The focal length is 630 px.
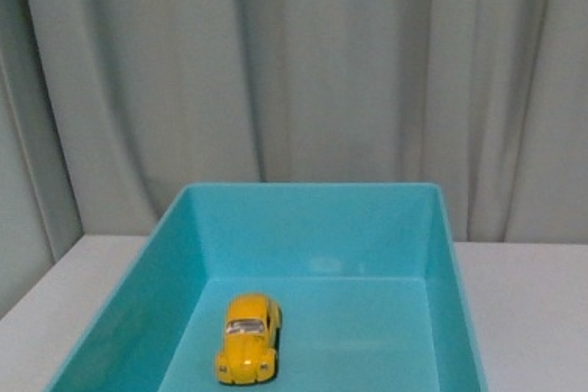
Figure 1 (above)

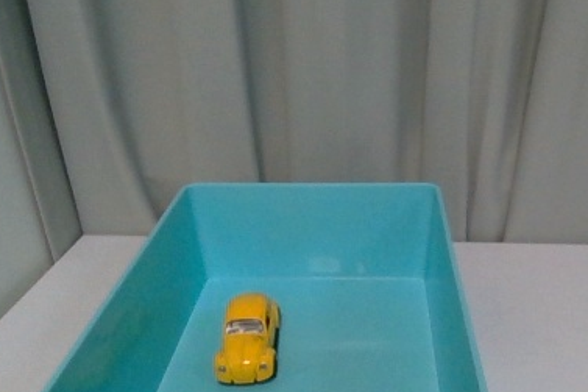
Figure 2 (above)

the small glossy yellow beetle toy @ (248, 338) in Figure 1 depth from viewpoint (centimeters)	47
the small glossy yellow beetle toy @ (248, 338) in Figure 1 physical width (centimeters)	4
